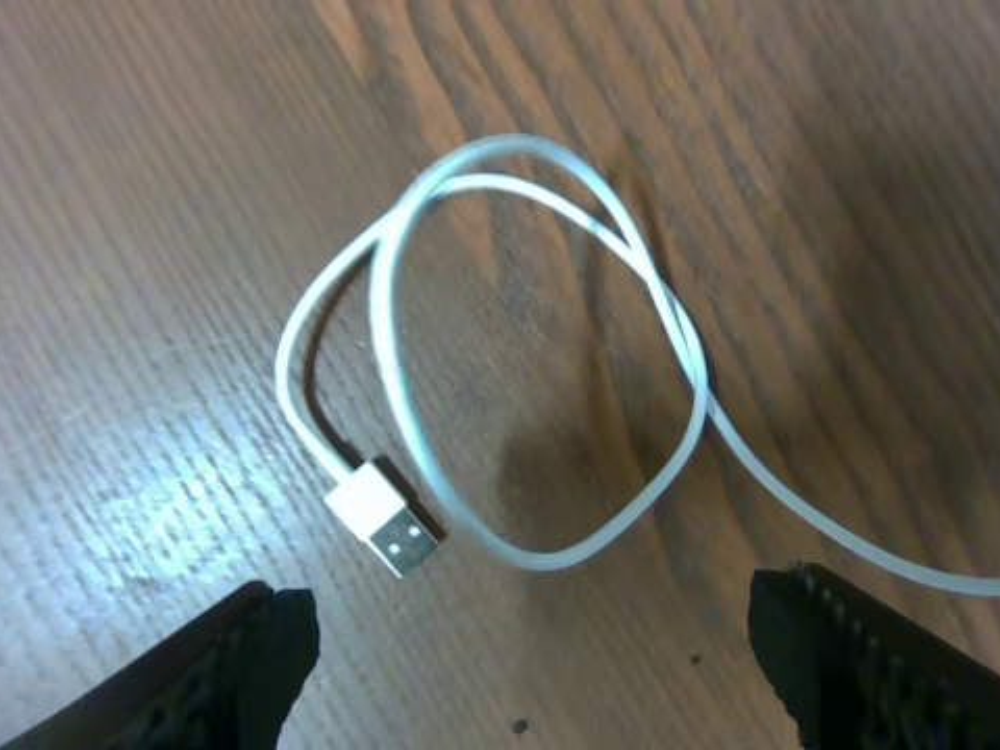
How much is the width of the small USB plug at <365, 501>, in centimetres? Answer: Somewhere near 1.3 cm.
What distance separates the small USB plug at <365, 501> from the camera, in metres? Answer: Close to 0.157 m.
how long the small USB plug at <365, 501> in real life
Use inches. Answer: About 1.0 in, I think.
